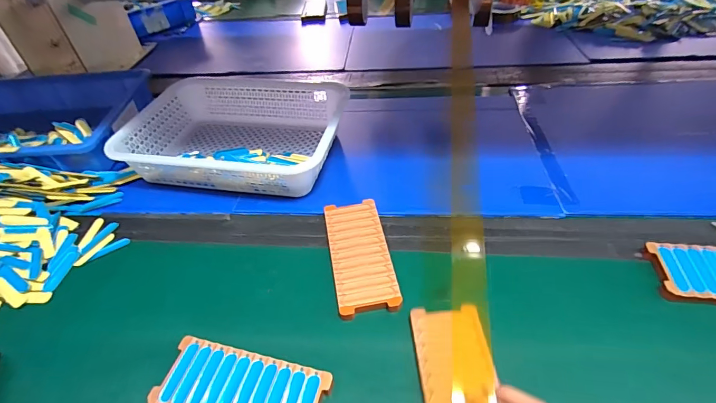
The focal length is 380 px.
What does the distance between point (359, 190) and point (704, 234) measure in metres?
0.474

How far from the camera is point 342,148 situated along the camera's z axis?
69.3 centimetres

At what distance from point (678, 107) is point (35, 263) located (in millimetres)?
1137

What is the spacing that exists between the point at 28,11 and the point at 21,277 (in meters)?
0.728

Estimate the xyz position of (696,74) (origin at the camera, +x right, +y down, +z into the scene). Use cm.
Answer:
(72.2, -27.2, 82.7)

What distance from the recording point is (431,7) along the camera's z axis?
4.634 ft

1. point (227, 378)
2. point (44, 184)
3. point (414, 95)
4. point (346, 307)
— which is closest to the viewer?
point (227, 378)

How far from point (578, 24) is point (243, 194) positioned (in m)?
0.991

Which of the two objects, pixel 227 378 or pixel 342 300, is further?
pixel 342 300

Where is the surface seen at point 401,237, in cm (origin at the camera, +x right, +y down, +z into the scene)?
(6.1, 5.0, 53.6)

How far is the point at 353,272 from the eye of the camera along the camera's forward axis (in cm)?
48.1

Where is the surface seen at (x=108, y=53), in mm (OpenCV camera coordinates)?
(-637, -378, 968)

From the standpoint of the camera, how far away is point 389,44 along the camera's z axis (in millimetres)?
1066

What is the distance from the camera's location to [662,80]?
2.752ft

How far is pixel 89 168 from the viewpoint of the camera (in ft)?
2.137

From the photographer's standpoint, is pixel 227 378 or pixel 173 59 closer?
pixel 227 378

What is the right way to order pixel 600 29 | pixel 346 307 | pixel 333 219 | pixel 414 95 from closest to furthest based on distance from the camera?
pixel 346 307 < pixel 333 219 < pixel 414 95 < pixel 600 29

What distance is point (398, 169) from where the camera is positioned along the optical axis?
64.4 cm

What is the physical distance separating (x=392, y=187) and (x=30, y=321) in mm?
514

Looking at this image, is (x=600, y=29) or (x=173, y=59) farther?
(x=173, y=59)

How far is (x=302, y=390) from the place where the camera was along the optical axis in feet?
1.258

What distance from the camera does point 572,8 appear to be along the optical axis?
1.073 m

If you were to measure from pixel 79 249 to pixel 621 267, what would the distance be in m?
0.727
